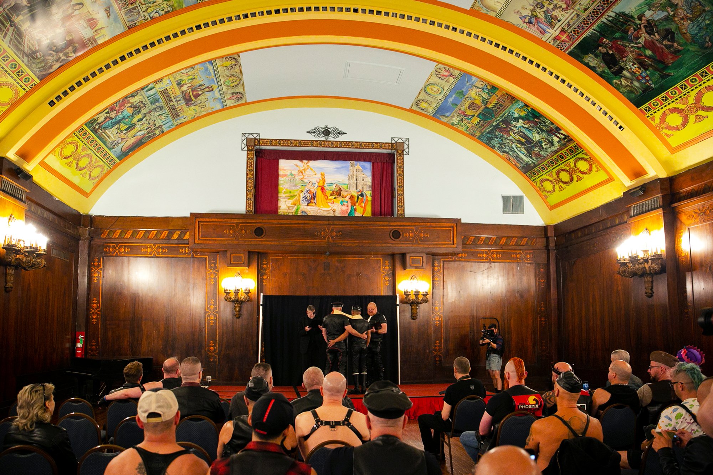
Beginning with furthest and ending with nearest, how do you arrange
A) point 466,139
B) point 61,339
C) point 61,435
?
point 466,139
point 61,339
point 61,435

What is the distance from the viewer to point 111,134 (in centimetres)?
1026

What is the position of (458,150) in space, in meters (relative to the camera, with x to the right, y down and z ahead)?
(2.34, -1.98, 12.40)

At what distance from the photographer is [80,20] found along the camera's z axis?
7.14 metres

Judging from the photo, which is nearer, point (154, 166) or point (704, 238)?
point (704, 238)

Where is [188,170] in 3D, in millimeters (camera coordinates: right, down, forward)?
(-3609, -1450, 11703)

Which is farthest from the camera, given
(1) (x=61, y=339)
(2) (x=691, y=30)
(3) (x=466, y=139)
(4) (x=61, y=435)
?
(3) (x=466, y=139)

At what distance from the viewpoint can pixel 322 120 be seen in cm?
1205

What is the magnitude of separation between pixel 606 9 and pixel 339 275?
691 centimetres

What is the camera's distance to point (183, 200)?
11594mm

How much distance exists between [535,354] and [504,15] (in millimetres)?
7248

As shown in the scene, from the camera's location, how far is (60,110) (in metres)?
8.25

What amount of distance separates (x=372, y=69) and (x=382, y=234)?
3.34m

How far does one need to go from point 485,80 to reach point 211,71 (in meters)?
4.95

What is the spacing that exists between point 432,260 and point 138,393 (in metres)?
7.87

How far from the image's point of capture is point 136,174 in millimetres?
11602

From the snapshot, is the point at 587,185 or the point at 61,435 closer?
the point at 61,435

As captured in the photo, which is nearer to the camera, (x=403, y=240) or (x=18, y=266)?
(x=18, y=266)

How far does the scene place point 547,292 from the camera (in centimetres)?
1220

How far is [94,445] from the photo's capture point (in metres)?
4.38

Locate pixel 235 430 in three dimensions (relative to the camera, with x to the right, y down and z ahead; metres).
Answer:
(-0.75, 1.20, 3.39)

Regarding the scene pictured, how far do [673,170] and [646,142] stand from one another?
0.60 metres

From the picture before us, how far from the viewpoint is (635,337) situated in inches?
368
